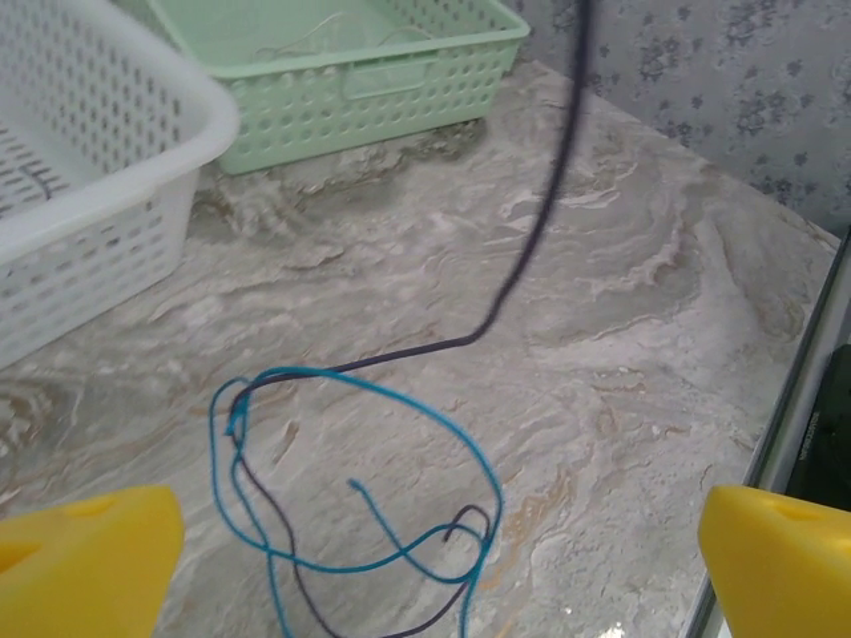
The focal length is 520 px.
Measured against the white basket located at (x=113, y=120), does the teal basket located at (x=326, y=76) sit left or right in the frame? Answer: right
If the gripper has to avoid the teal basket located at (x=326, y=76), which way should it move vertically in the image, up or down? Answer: down
